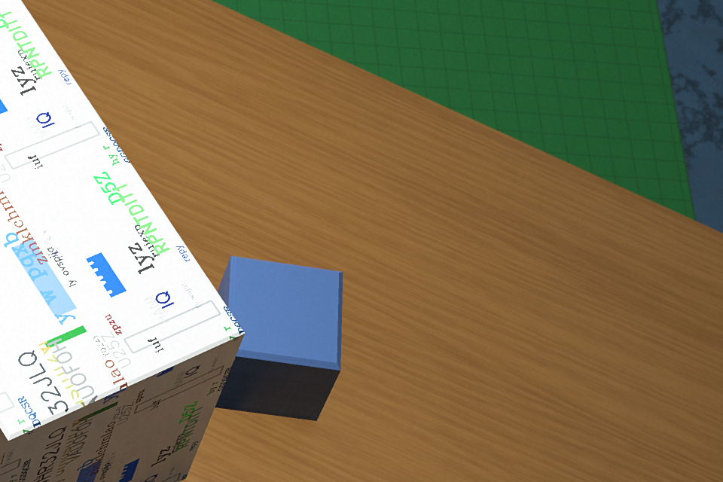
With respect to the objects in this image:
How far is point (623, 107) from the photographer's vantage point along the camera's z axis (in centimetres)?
161.8

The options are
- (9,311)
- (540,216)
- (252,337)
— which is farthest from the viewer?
(540,216)

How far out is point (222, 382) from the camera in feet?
2.171

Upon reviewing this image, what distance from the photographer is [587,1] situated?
1.655 metres

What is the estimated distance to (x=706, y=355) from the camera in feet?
2.515

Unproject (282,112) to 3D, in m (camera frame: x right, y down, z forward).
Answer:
(-0.022, -0.037, 0.776)

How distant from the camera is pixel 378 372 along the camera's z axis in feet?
2.419

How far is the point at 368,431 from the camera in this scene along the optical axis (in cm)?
72.7

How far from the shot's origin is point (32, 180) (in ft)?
2.135

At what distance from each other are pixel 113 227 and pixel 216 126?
12.4cm

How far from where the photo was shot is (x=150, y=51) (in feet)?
2.547

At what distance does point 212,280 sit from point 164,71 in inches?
2.74

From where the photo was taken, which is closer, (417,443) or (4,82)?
(4,82)

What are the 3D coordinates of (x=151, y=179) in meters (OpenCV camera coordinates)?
(-0.058, -0.017, 0.753)

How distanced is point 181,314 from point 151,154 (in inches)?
4.92

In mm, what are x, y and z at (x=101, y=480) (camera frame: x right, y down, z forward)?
(-64, 59, 669)

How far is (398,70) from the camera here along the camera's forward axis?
5.221 ft

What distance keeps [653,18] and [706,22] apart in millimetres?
874

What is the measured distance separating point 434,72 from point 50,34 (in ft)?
2.747

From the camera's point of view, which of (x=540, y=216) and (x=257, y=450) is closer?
(x=257, y=450)

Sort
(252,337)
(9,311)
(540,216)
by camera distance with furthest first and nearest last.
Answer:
(540,216) > (252,337) > (9,311)

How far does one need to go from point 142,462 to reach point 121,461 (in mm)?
11

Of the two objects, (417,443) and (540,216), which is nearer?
(417,443)
